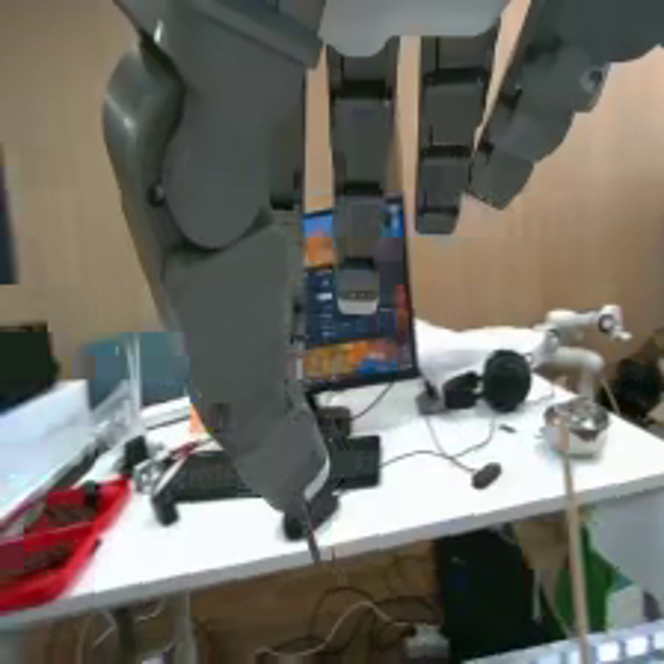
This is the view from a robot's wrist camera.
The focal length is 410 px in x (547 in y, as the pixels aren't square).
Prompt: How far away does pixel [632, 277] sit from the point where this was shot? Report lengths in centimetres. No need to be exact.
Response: Roughly 272 cm.

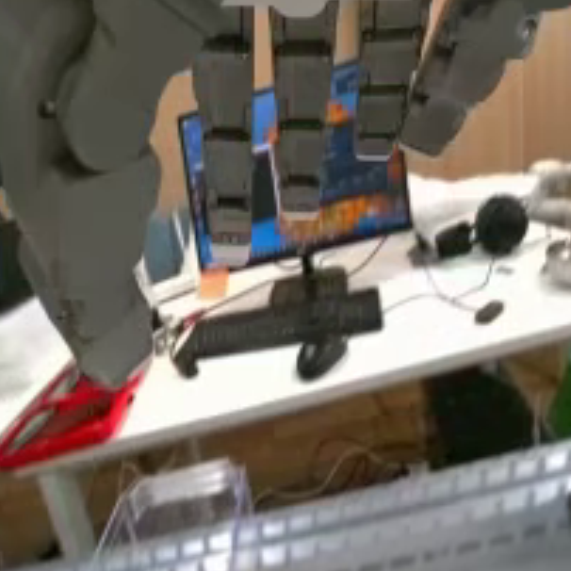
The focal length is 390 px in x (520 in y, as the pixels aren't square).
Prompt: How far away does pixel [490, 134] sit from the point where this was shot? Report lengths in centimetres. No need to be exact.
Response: Roughly 249 cm.

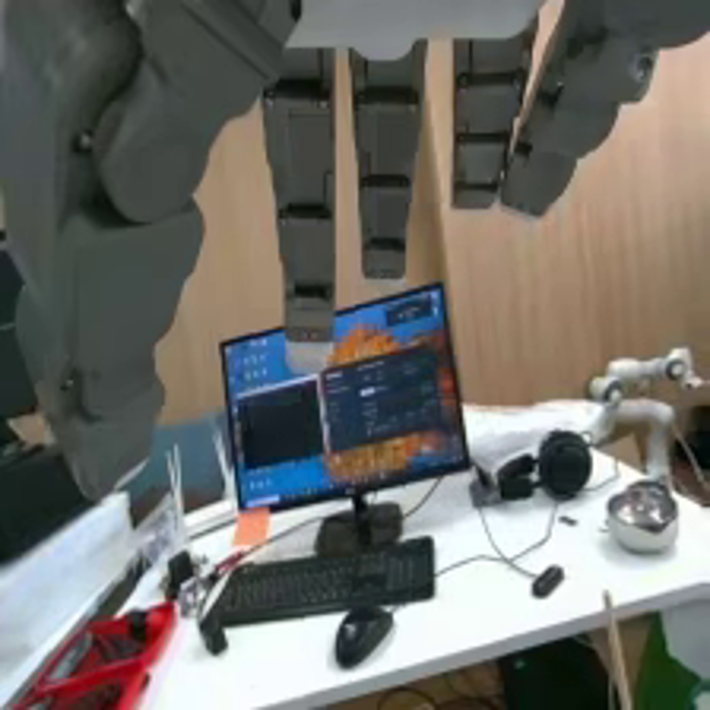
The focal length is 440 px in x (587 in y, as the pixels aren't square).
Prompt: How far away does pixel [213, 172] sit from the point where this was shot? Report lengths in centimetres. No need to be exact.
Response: Roughly 270 cm.

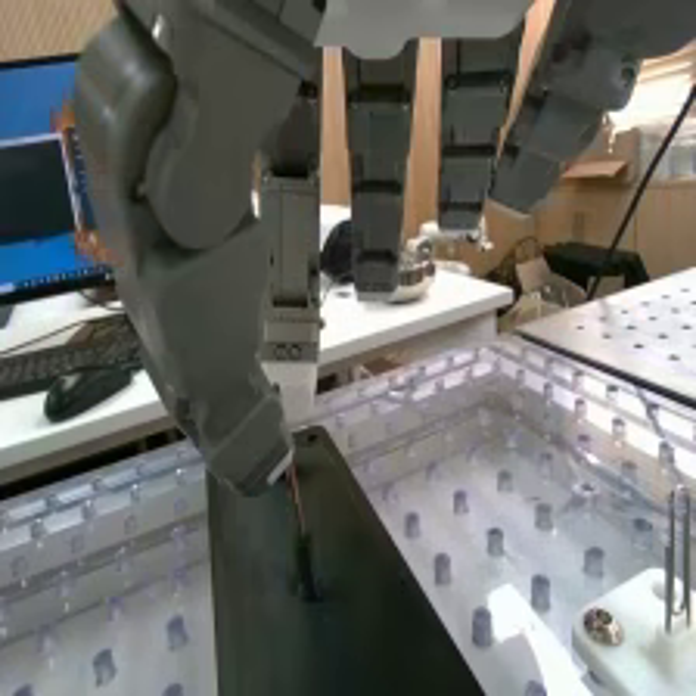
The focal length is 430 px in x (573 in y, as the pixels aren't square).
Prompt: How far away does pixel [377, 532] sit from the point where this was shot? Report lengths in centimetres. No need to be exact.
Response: Roughly 17 cm.

